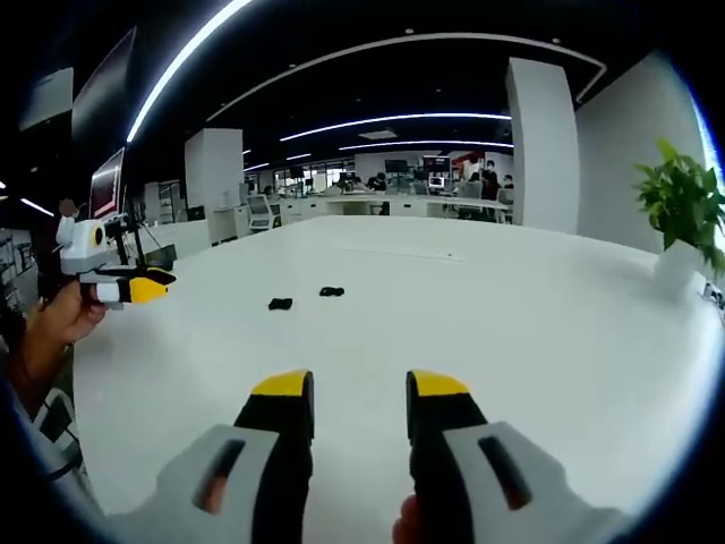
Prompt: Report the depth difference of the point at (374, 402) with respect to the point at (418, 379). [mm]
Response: 55 mm

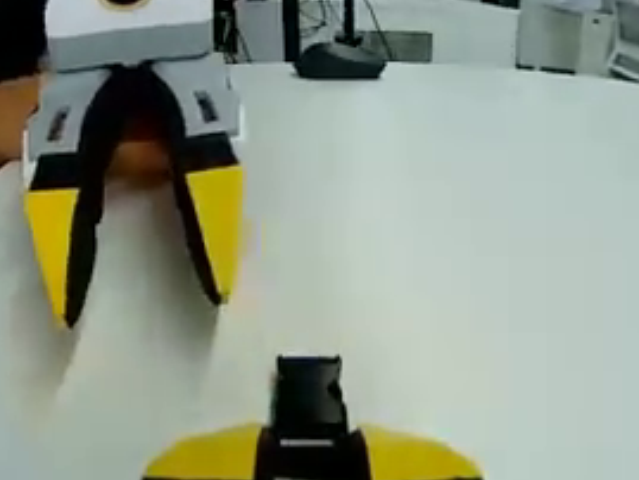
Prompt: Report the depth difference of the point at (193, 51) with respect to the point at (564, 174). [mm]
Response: -82 mm

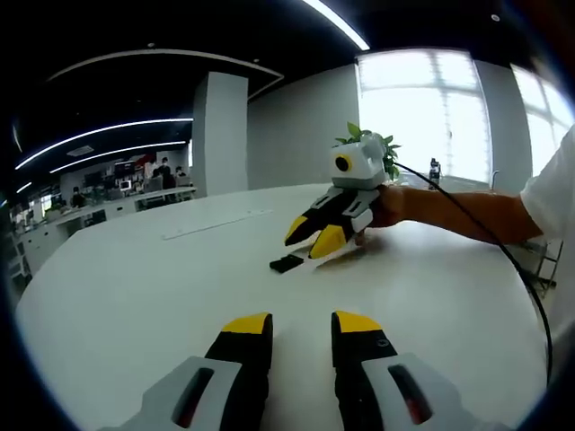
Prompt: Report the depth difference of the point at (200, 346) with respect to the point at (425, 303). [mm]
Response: -32 mm

